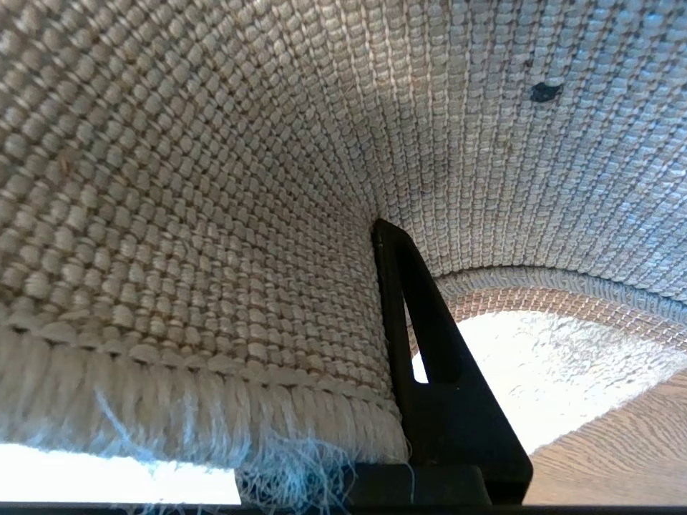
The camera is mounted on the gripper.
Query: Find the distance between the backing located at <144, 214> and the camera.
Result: Depth: 0.077 meters.
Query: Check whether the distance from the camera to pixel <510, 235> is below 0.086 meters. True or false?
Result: false
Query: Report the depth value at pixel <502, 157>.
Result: Roughly 0.126 meters from the viewpoint.
